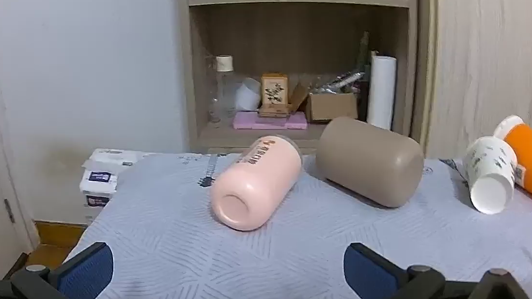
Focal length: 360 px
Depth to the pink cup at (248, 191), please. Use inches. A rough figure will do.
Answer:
12
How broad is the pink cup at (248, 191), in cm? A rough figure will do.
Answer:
6
